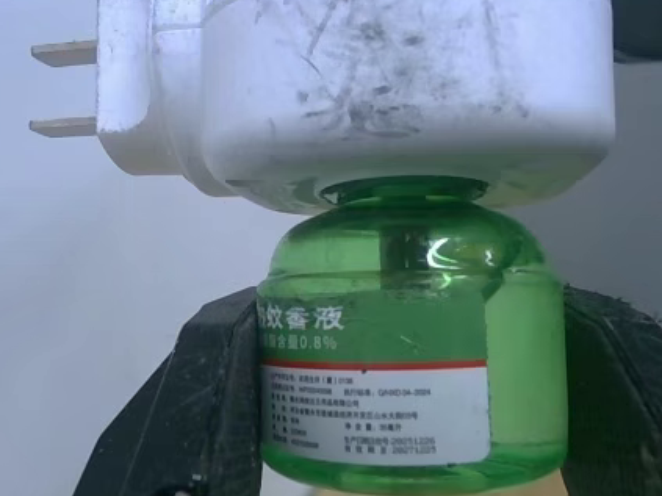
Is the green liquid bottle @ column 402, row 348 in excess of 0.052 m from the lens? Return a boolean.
True

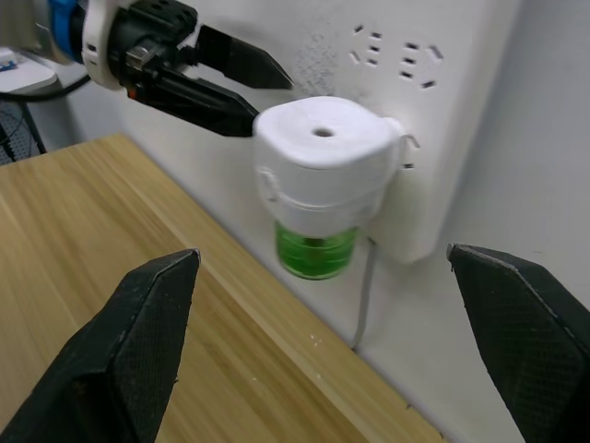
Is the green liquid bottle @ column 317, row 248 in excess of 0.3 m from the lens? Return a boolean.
False

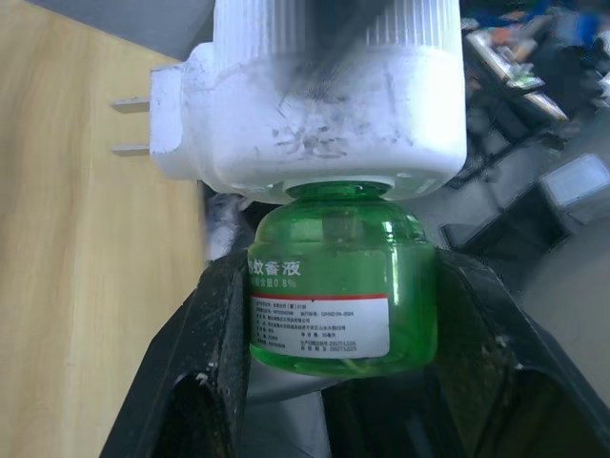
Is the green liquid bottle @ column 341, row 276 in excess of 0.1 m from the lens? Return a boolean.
False

